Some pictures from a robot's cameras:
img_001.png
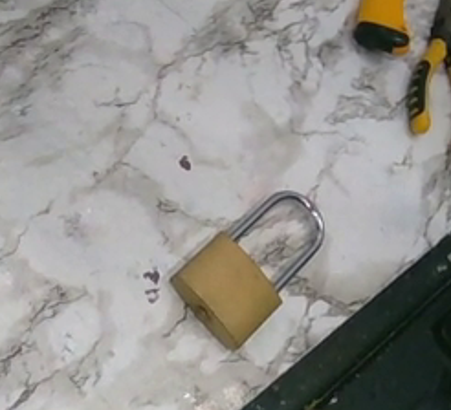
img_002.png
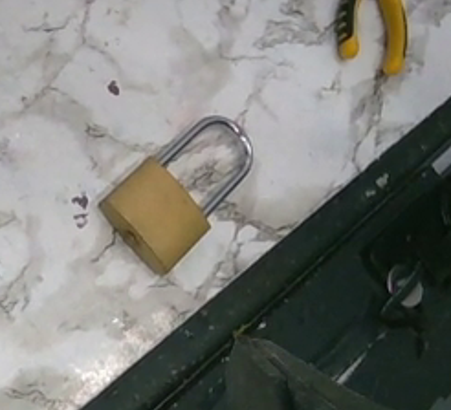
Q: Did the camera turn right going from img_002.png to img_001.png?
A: No.
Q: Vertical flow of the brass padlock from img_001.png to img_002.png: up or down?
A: Up.
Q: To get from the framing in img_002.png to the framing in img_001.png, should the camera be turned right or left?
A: Left.
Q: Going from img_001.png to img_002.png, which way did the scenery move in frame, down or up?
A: Up.
